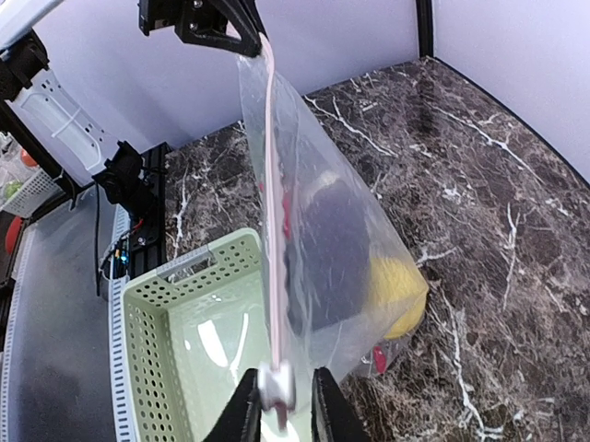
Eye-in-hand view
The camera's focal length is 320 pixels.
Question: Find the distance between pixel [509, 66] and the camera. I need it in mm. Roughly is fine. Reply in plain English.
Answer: The camera is 464 mm from pixel [509, 66].

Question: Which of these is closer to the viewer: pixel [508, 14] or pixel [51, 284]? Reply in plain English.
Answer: The nearer one is pixel [508, 14].

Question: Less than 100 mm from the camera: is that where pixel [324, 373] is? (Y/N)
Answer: Y

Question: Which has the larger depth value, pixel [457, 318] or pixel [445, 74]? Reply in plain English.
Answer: Pixel [445, 74] is the more distant one.

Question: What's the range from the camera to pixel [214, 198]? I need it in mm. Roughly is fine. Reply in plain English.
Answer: I'd say 558 mm.

